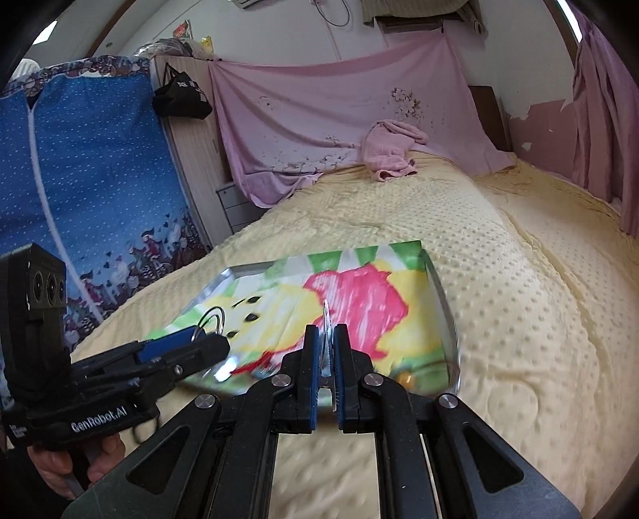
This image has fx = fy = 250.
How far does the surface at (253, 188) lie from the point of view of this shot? 1346 millimetres
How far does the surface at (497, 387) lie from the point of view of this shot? 152 millimetres
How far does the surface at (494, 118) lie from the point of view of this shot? 1050 millimetres
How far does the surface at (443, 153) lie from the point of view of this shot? 1027 millimetres
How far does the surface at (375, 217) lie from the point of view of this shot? 592 millimetres
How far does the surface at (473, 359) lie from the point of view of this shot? 189 millimetres
